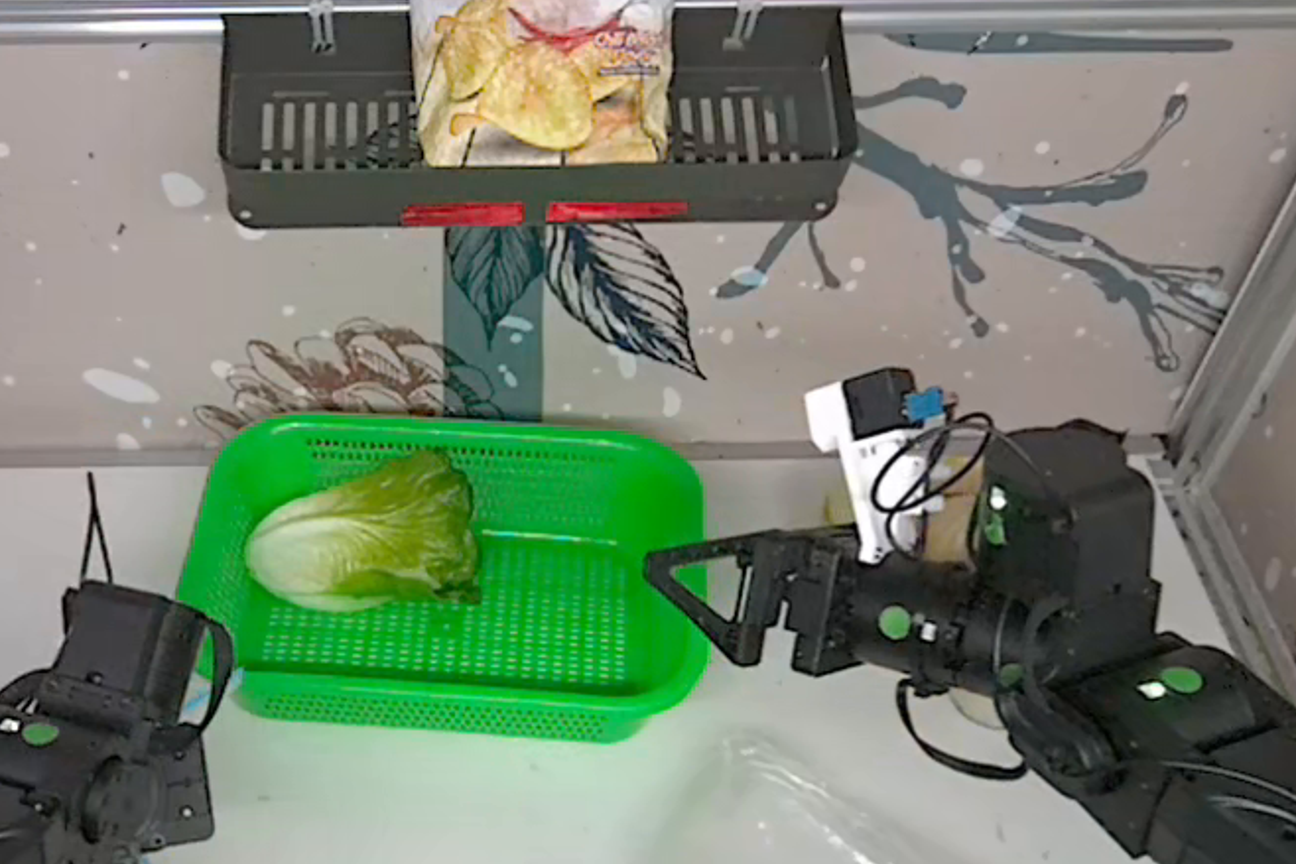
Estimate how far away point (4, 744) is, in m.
0.610
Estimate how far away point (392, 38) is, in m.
0.922
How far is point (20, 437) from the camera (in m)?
1.263
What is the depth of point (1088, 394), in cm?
121.9
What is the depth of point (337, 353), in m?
1.223
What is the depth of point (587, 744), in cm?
102.5
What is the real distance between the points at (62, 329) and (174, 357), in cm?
9.5
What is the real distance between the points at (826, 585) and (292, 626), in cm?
54.3
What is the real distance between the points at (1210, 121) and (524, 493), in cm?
58.4
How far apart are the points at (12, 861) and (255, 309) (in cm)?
71.3
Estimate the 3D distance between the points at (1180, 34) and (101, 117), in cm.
77.5
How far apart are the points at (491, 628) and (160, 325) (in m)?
0.380
